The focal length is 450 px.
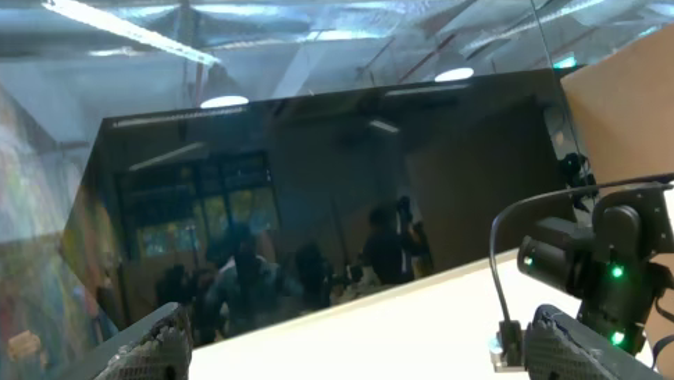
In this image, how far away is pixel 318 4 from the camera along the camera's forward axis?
262.1 centimetres

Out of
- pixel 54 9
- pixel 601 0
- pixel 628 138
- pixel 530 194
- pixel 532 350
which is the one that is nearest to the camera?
pixel 532 350

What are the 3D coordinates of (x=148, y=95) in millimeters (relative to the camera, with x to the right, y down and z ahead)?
(-1057, -531, 2540)

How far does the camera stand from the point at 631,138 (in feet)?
3.244

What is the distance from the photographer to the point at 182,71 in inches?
102.14

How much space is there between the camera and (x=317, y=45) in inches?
113.47

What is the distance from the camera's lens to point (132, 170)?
82.4cm

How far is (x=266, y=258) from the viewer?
87.1cm

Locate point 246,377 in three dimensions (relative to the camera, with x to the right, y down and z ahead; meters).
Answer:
(-0.151, 0.314, 0.777)

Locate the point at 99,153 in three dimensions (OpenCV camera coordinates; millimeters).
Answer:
(-421, -65, 811)

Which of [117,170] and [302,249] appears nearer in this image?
[117,170]

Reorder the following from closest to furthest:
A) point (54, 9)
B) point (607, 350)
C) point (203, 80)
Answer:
point (607, 350) < point (54, 9) < point (203, 80)

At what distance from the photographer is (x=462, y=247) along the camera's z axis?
3.369ft

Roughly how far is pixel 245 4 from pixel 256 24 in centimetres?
15.9

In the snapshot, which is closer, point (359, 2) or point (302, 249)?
point (302, 249)

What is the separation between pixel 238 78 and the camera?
271.7cm

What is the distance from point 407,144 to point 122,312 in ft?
2.164

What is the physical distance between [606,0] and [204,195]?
355.3cm

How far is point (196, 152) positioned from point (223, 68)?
77.86 inches

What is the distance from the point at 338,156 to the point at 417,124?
222 millimetres

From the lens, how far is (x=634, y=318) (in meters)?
0.406

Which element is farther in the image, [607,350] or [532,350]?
[532,350]

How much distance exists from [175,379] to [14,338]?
78.9 cm
